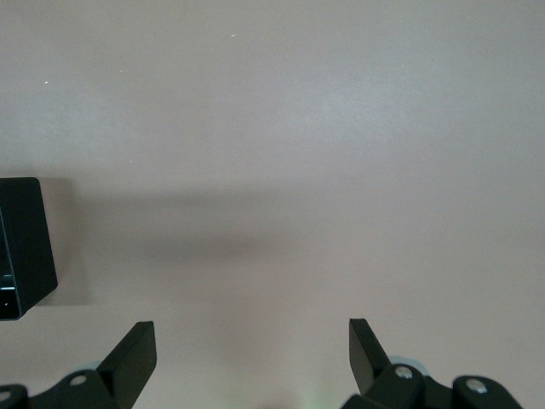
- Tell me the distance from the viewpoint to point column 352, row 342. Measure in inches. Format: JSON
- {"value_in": 6.5}
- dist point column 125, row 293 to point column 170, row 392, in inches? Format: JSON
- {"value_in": 9.2}
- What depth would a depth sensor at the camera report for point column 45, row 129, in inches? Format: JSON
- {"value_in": 23.4}
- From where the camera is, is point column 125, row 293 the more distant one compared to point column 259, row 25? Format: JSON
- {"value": true}
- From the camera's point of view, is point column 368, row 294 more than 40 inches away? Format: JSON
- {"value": false}
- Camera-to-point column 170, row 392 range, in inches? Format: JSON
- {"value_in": 27.0}
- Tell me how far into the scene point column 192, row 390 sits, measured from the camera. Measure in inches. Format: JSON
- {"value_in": 26.8}
